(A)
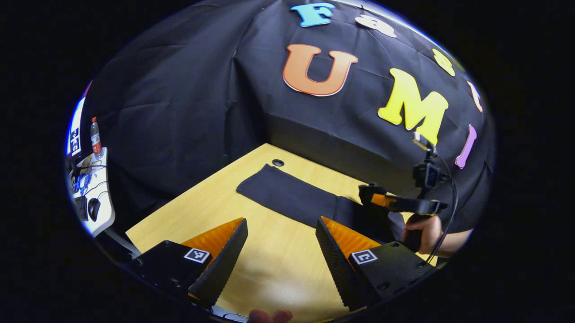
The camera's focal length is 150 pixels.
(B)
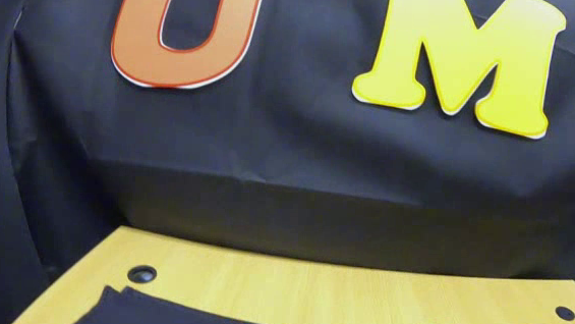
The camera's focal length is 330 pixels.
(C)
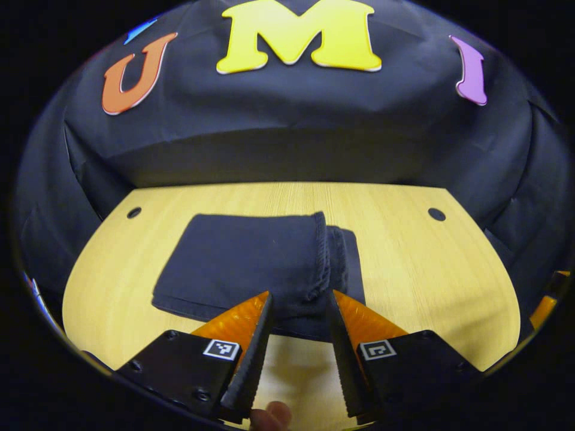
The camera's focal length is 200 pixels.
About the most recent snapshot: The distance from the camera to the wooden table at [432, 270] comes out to 0.25 meters.
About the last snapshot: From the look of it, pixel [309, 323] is 0.20 meters from the camera.
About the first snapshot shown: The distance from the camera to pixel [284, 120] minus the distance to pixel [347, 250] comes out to 0.54 meters.
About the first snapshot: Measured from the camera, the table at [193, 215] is 0.28 meters away.
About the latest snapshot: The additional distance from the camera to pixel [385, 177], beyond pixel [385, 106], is 0.14 meters.
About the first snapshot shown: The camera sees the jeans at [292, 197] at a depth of 0.43 meters.
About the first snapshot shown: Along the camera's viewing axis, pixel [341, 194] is 0.51 meters out.
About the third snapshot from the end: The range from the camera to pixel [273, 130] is 0.68 meters.
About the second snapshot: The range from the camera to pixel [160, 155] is 0.55 meters.
